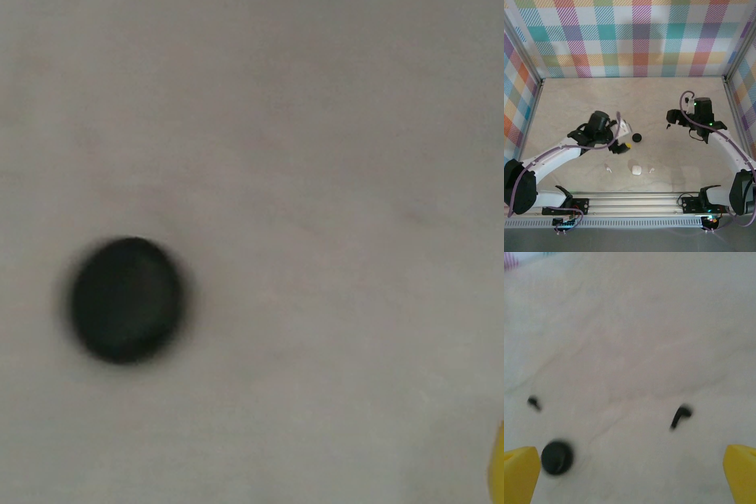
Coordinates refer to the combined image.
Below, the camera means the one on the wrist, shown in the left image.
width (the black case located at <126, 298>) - 4.5 centimetres.
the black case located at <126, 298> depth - 23.1 centimetres.
